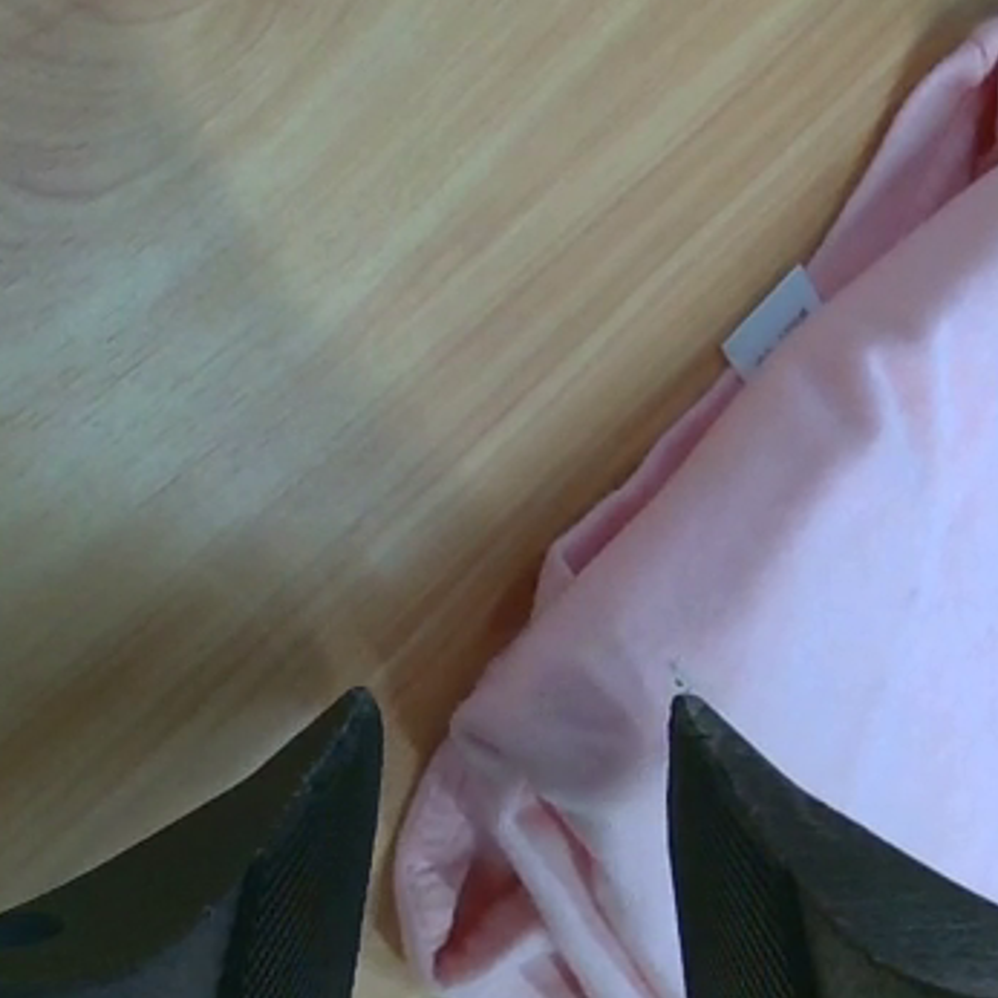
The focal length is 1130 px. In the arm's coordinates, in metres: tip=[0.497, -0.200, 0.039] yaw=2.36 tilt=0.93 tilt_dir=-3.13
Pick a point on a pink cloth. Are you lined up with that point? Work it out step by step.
Pink cloth: at (924, 549)
Where the gripper would land if lowered straight down: (475, 714)
Error right in the image: about 0.102 m
Error up in the image: about 0.010 m
Image right, in the arm's axes = (cos(yaw), sin(yaw)) = (cos(2.36), sin(2.36)) = (-0.710, 0.704)
Image up, in the arm's axes = (-sin(yaw), cos(yaw)) = (-0.704, -0.710)
Move = error right * image right + error up * image up = 0.102 * (-0.710, 0.704) + 0.010 * (-0.704, -0.710) = (-0.079, 0.065) m
Goal = tip + move = (0.497, -0.200) + (-0.079, 0.065) = (0.418, -0.135) m
Distance to move = sqrt((-0.079)^2 + 0.065^2) = 0.102 m
Lined up (within 0.02 m)? 0.102 >= 0.02, so no
